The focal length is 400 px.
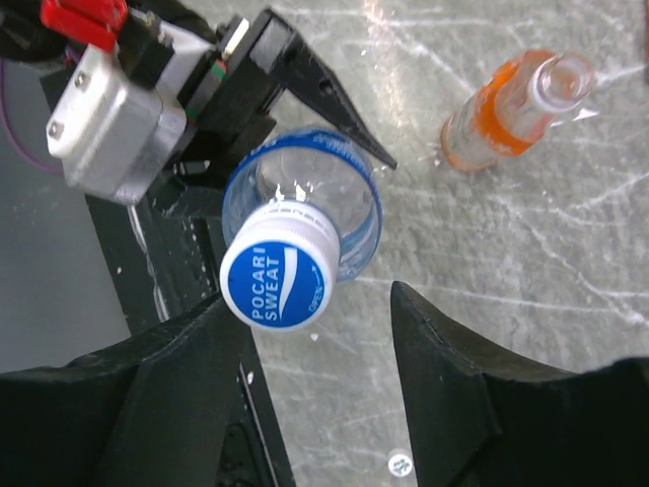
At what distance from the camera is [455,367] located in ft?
0.235

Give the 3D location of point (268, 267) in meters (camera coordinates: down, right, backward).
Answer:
(0.006, -0.016, -0.099)

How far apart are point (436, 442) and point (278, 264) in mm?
53

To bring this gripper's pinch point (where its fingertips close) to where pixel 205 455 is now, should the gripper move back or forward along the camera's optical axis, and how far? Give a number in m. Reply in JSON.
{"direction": "back", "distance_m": 0.047}

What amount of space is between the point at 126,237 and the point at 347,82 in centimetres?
31.4

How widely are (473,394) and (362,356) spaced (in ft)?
1.402

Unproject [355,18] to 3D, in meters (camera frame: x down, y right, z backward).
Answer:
(-0.238, 0.025, -0.424)

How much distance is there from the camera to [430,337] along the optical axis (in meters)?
0.090

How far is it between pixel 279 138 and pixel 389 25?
13.71 inches

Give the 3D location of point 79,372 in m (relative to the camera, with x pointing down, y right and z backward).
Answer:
(0.021, -0.041, -0.064)

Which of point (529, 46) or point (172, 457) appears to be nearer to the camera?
point (172, 457)

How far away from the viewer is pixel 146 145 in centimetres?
13.4

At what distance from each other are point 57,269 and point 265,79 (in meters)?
0.440

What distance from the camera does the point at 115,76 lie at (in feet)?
0.410

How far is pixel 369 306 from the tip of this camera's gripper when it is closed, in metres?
0.324

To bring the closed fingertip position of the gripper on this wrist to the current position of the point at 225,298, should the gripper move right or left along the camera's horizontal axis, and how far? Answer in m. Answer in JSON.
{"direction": "left", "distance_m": 0.022}

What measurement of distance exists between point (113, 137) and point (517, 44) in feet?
1.406

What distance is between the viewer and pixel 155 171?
142 mm

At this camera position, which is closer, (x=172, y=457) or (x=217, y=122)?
(x=172, y=457)

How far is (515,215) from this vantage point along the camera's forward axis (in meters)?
0.438

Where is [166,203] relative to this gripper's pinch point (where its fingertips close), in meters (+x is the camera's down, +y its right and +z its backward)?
(-0.037, -0.074, -0.042)

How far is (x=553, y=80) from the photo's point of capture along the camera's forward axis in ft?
0.725

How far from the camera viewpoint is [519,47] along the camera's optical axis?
0.416 metres

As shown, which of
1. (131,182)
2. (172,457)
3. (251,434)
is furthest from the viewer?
(251,434)

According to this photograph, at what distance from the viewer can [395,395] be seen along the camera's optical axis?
47.6 centimetres

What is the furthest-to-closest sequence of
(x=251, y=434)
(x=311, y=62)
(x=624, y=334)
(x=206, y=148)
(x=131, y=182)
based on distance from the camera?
(x=251, y=434) → (x=624, y=334) → (x=206, y=148) → (x=311, y=62) → (x=131, y=182)

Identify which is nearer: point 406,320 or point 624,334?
point 406,320
